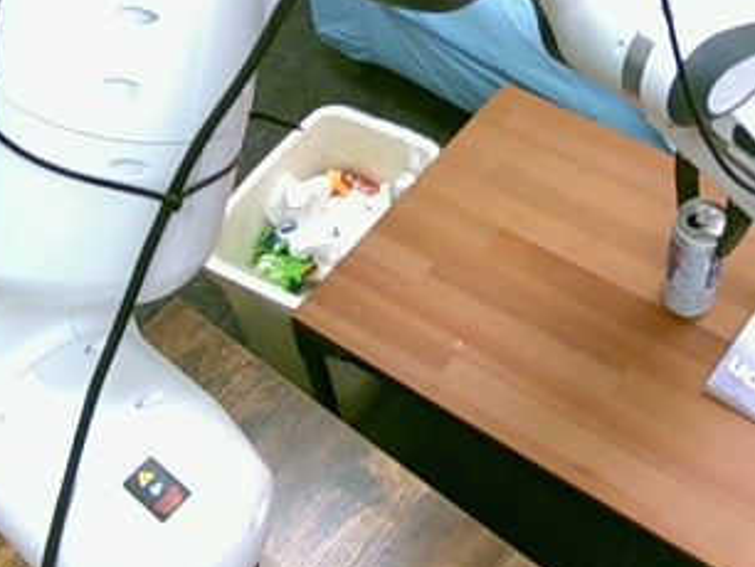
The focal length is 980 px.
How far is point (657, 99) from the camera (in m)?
0.753
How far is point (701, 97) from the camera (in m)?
0.738
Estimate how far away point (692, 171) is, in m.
0.967
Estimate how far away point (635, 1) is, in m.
0.767
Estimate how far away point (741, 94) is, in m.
0.767
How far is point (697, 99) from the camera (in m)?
0.739
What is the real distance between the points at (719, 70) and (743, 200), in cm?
20.1
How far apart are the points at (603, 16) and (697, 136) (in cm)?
20.7
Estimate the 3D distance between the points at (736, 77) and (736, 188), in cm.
17.5
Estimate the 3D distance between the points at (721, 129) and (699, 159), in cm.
8.9
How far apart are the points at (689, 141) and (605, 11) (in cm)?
21.9
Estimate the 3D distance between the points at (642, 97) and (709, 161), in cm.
18.5
